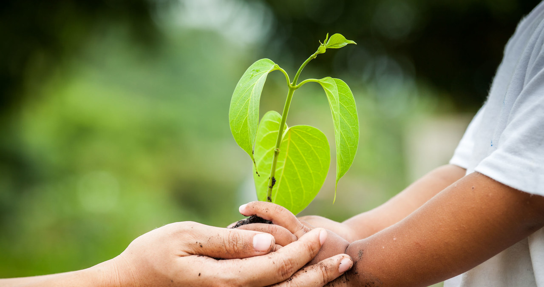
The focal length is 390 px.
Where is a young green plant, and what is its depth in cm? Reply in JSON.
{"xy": [293, 144], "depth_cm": 31.4}
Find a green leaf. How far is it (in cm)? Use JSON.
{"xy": [342, 123], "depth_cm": 25.5}
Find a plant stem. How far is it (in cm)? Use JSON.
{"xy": [283, 124], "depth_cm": 28.4}
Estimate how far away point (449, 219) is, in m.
0.228
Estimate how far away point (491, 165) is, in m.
0.220
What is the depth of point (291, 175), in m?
0.319
